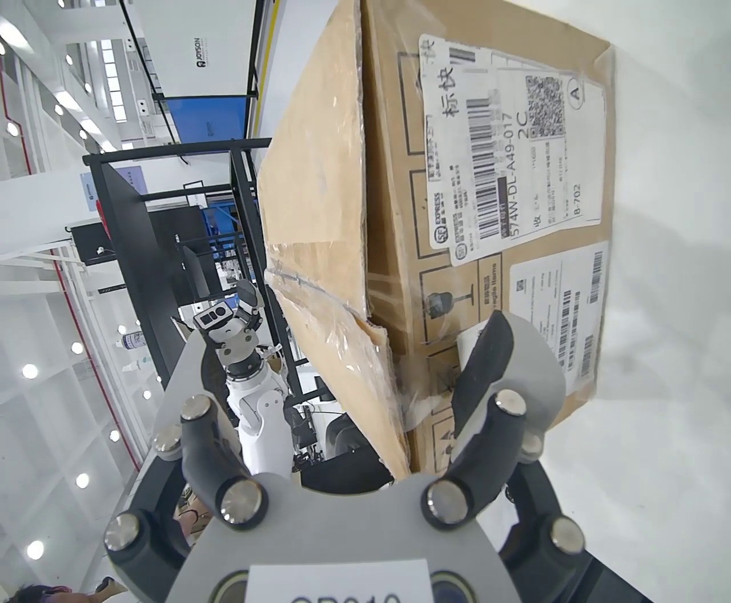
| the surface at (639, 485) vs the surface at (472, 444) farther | surface at (639, 485) |
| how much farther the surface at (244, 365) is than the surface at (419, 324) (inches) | 14 |
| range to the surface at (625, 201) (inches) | 6 |
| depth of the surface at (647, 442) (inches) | 7 |
